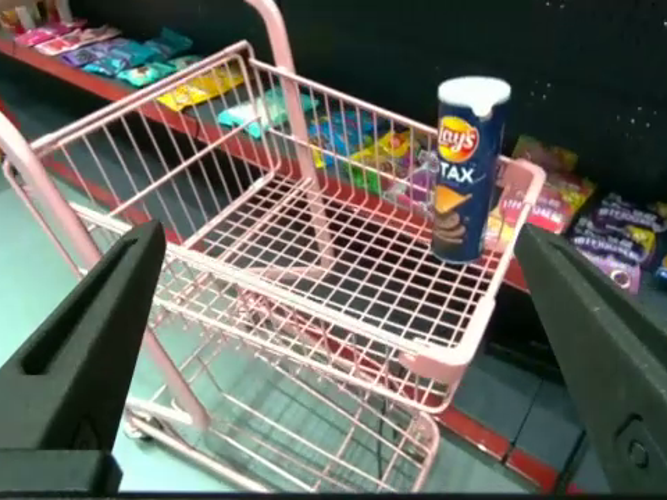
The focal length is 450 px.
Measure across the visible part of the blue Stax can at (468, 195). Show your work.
True span ~ 21.0 cm
Edges: (465, 261), (475, 76)
Span in pixels = sqrt((475 - 465)**2 + (261 - 76)**2) = 185 px
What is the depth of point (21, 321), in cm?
133.5
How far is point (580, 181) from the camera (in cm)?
81.6
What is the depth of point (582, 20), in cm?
71.2
